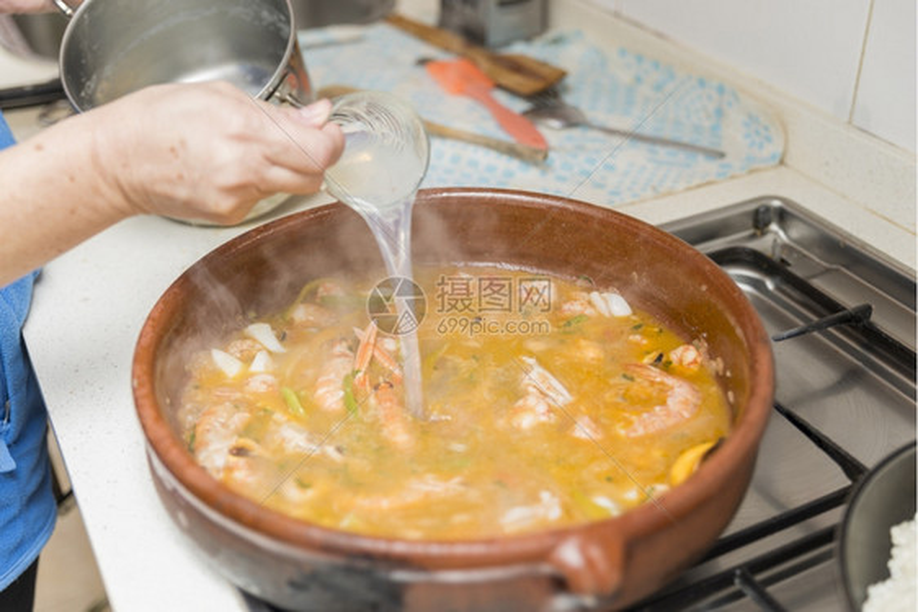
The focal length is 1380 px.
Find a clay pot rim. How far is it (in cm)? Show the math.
Pixel: (481, 545)
Endpoints: (147, 443), (770, 408)
Size in the image = sqrt((770 - 147)^2 + (443 - 408)^2) = 624 px
Physical size ≈ 37.0 cm
Depth = focal length * physical size / size in the image = 1380 * 37.0 / 624 = 81.8 cm
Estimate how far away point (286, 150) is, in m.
0.90
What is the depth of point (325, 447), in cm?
99.1
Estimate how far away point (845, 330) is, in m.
1.13
